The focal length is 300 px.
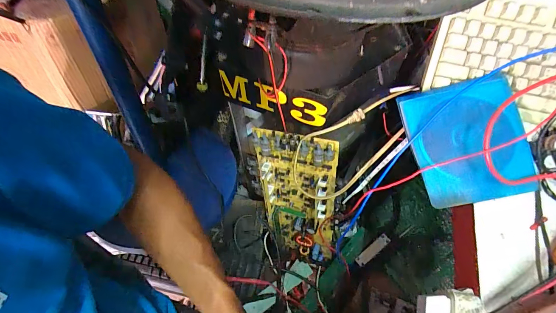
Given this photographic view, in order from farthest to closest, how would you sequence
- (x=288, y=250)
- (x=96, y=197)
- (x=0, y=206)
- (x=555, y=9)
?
1. (x=288, y=250)
2. (x=555, y=9)
3. (x=96, y=197)
4. (x=0, y=206)

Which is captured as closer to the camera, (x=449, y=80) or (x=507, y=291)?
(x=507, y=291)

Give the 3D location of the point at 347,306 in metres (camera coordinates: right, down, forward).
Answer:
(0.155, 0.333, 0.659)

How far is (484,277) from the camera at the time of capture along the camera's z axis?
32.0cm

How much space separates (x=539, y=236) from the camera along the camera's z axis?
0.340m

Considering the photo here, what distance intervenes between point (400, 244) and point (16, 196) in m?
0.675

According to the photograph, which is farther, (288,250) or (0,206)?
(288,250)

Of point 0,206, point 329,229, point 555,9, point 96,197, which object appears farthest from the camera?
point 329,229

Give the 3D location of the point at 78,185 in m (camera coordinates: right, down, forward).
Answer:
(-0.151, 0.022, 0.224)

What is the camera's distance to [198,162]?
0.622m

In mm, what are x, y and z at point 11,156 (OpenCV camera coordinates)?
(-154, 0, 171)

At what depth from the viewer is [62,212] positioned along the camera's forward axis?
8.47 inches

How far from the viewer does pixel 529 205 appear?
1.158ft

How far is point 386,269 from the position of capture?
24.98 inches

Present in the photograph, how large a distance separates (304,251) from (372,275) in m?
0.155

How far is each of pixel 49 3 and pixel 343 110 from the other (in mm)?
603

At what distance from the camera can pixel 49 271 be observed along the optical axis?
19.4cm

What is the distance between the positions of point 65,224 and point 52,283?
0.044m

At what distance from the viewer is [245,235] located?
69.9 cm

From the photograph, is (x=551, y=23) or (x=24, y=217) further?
(x=551, y=23)

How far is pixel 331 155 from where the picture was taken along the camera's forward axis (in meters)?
0.468

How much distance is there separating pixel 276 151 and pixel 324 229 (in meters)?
0.218

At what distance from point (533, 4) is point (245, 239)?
0.643 m
